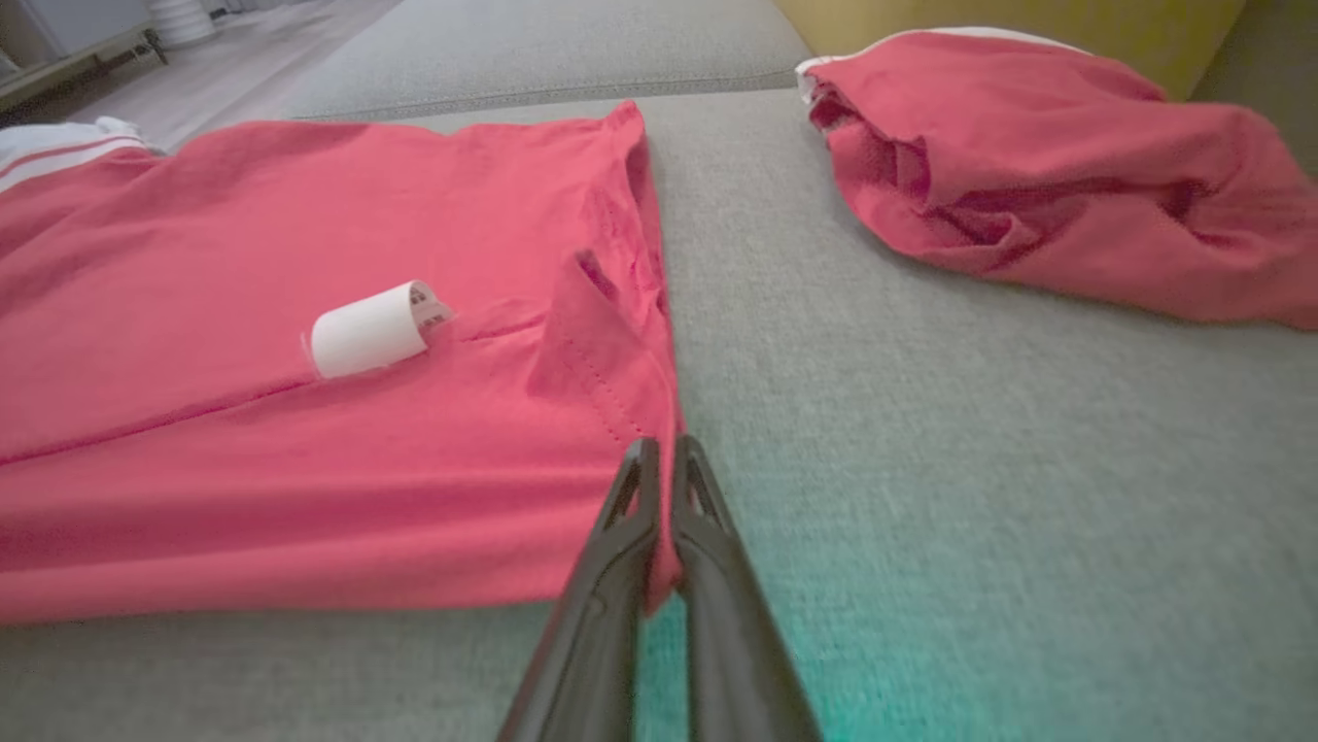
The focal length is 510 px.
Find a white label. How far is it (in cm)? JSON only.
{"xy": [370, 330], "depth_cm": 12.9}
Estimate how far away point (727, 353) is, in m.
0.146
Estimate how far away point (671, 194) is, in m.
0.205
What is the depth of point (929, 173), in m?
0.157
